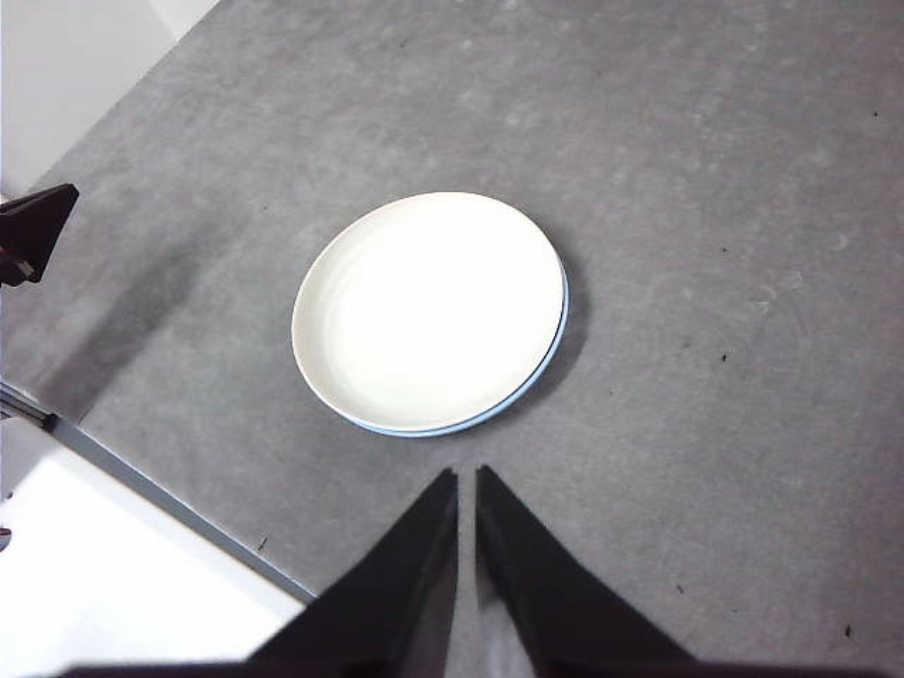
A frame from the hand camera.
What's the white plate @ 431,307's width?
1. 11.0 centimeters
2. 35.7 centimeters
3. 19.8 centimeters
3
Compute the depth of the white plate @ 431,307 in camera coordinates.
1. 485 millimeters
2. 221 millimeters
1
